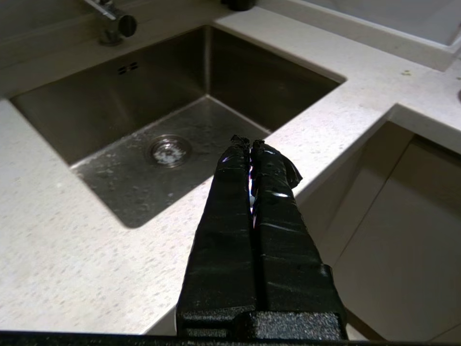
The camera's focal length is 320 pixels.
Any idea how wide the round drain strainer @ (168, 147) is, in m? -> 0.104
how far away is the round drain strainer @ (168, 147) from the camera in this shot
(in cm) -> 77.2
